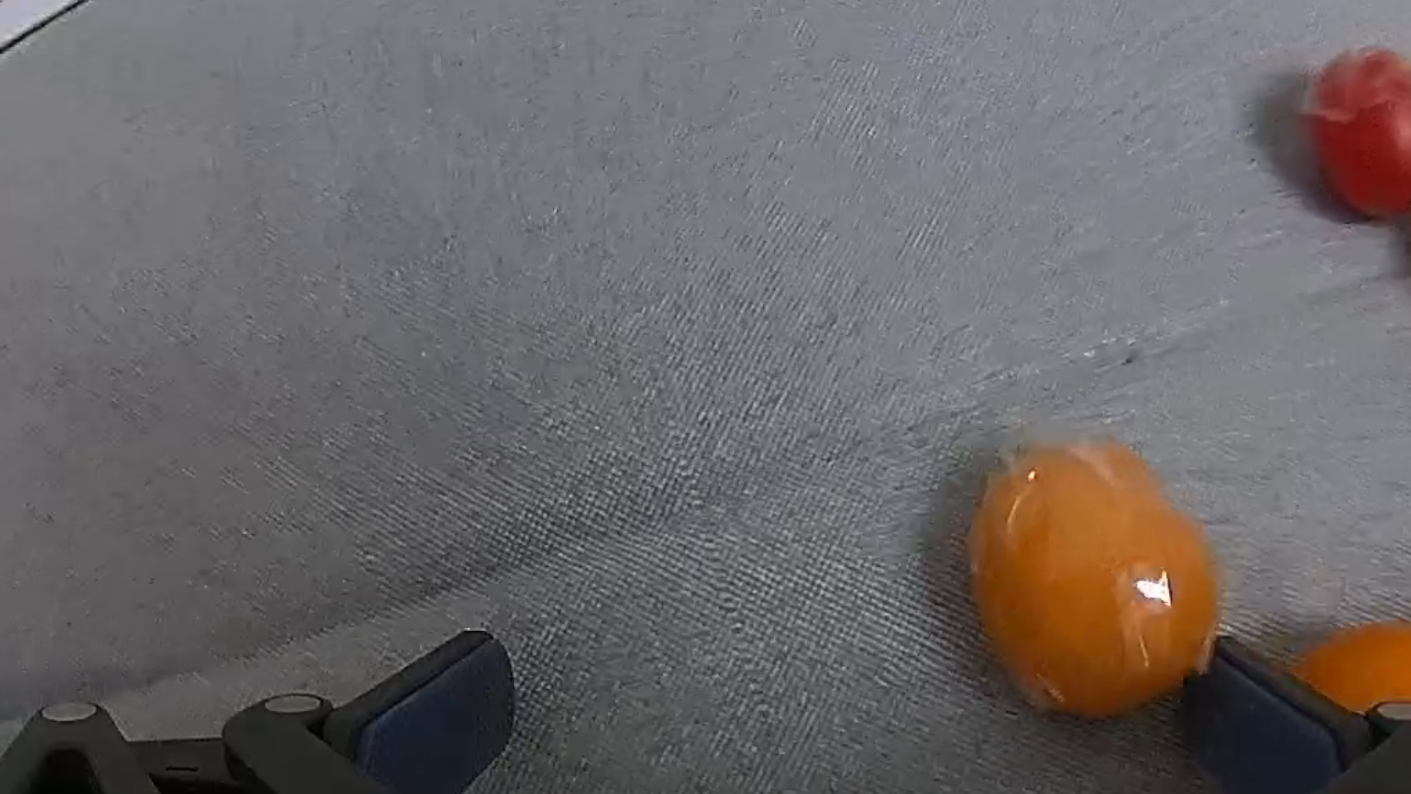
Input: Let me know the depth of the wrapped orange near <1084, 578>. Give it in cm.
Output: 13.5 cm
Input: open gripper how much for the wrapped orange near <1084, 578> in cm?
Output: 3.3 cm
Input: How far is the grey mat near <676, 190> from where the picture was taken in cm?
Output: 18.7 cm
